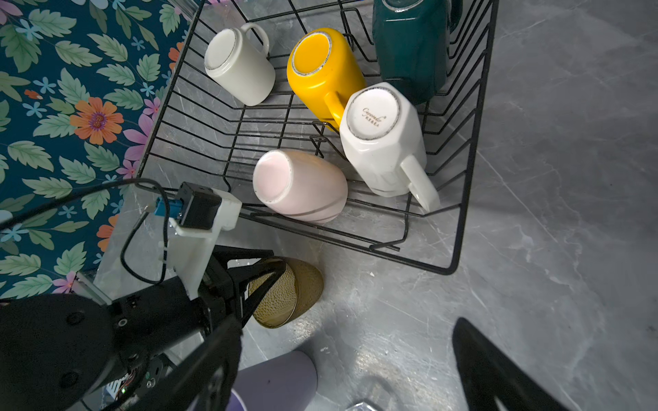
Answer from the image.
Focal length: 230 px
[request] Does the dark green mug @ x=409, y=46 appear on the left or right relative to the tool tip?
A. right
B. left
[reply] A
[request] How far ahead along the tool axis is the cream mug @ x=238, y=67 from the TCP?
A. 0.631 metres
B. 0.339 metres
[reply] B
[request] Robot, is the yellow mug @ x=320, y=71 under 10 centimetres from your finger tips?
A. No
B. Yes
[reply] A
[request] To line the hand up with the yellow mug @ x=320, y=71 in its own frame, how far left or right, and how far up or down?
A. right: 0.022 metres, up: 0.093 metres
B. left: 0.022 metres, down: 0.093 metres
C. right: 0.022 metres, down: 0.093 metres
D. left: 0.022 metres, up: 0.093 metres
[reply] D
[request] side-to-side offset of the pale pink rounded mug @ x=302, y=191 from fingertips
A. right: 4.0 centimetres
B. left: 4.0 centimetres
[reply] B
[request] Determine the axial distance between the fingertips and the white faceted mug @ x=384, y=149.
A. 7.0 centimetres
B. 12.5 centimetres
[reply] B
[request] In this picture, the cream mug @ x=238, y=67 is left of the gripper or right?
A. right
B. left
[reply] B
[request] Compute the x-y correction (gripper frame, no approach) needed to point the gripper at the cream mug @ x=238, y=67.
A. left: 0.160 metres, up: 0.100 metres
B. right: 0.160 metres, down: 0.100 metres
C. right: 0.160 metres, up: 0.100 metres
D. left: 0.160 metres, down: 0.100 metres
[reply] A
